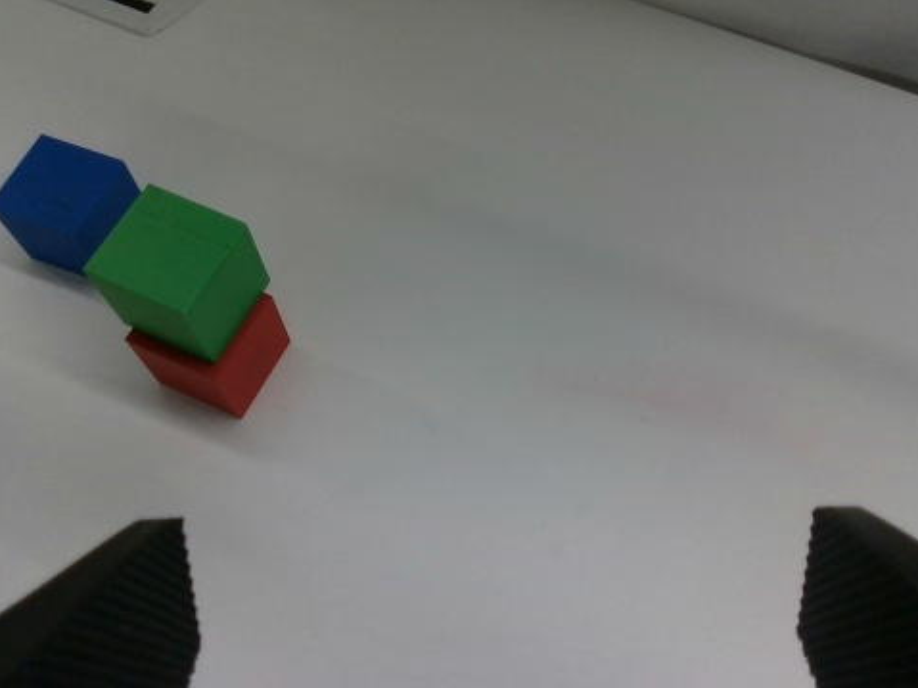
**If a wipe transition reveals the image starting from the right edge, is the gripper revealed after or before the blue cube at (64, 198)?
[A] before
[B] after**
[A]

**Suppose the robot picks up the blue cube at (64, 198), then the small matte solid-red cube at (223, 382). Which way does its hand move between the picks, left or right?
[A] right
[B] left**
[A]

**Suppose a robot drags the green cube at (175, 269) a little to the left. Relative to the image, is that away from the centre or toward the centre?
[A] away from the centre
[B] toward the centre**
[A]

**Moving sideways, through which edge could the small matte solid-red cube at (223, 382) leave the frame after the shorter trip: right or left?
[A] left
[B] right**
[A]

